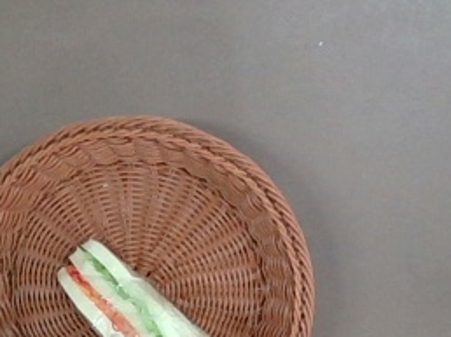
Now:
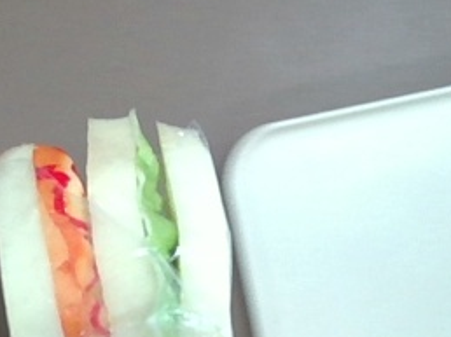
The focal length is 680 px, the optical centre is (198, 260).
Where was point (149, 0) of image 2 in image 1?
out of view
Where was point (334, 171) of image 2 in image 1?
out of view
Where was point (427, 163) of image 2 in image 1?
out of view
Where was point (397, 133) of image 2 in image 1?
out of view
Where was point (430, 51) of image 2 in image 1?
out of view
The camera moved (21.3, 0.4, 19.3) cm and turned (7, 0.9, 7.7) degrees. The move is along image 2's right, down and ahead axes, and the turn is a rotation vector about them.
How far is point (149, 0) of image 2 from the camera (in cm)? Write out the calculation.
Match in image 1: out of view, so can't triangulate
Depth by eye ≈ 38.5 cm
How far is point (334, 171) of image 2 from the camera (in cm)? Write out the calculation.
Match in image 1: out of view, so can't triangulate
Depth by eye ≈ 39.5 cm
